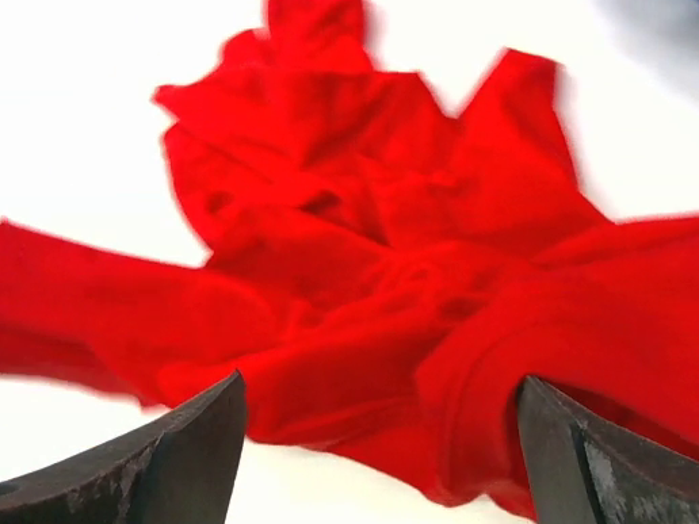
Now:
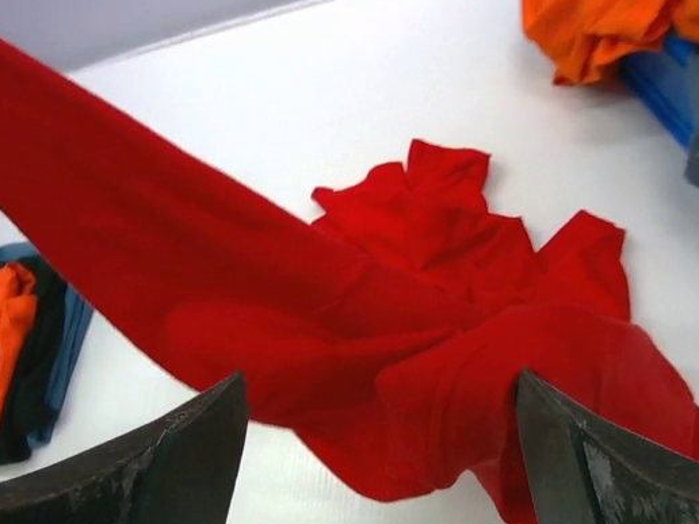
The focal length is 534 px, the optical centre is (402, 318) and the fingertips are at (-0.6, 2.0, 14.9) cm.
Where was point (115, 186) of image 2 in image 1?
out of view
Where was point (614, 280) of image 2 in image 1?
[550, 132]
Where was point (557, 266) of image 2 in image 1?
[476, 128]
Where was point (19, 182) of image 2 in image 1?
out of view
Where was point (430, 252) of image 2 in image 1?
[309, 141]
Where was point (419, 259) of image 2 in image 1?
[297, 152]
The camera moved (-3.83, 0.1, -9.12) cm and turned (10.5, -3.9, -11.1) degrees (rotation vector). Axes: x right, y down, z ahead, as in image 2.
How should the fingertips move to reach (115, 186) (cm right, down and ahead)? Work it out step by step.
Match in image 1: out of view, so can't triangulate
Estimated depth ≈ 17.8 cm
Right of the camera ≈ -9.7 cm
Down from the camera ≈ -4.5 cm
From the fingertips = (right, down, depth) − fingertips = (-9.7, -4.5, 17.8) − (-0.6, 2.0, 14.9) = (-9.1, -6.5, 2.9) cm
If I closed now, would that point be between the fingertips? no
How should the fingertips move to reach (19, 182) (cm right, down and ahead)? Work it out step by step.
Match in image 1: out of view, so can't triangulate
Estimated depth ≈ 17.1 cm
Right of the camera = (x − centre x) × depth / focal length = (19 − 402) × 17.1 / 534 = -12.3 cm
Down from the camera = (y − centre y) × depth / focal length = (182 − 318) × 17.1 / 534 = -4.4 cm
From the fingertips = (right, down, depth) − fingertips = (-12.3, -4.4, 17.1) − (-0.6, 2.0, 14.9) = (-11.7, -6.4, 2.2) cm
If I closed now, would that point be between the fingertips? no
